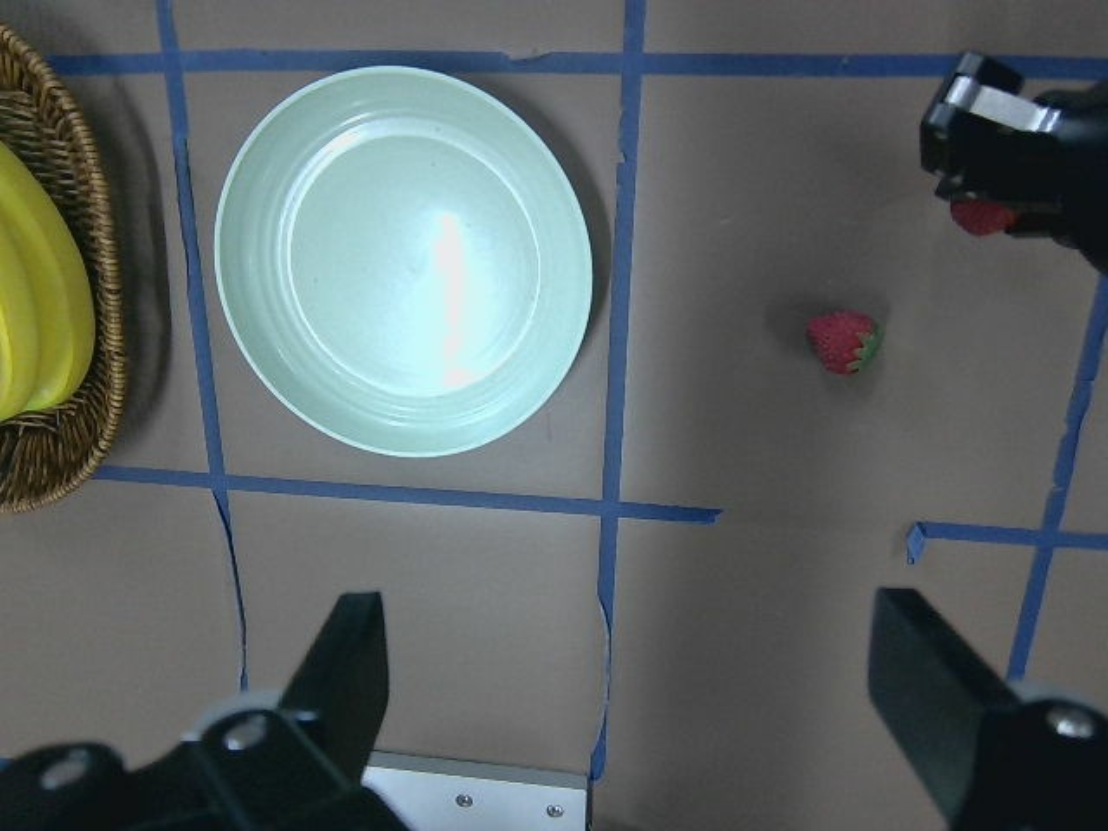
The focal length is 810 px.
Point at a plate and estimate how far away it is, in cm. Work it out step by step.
Pixel: (405, 264)
Endpoints: (403, 68), (403, 454)
Size in pixels = 454 - 68 = 386 px
Physical size ~ 19.6 cm
Distance from the camera = focal length * physical size / size in pixels = 810 * 19.6 / 386 = 41.1 cm
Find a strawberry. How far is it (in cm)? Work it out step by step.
Pixel: (843, 338)
Endpoints: (809, 341), (880, 341)
Size in pixels = 880 - 809 = 71 px
Physical size ~ 3.4 cm
Distance from the camera = focal length * physical size / size in pixels = 810 * 3.4 / 71 = 38.8 cm
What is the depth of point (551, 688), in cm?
50.5
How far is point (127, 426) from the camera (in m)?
0.484
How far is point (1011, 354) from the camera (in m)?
0.410
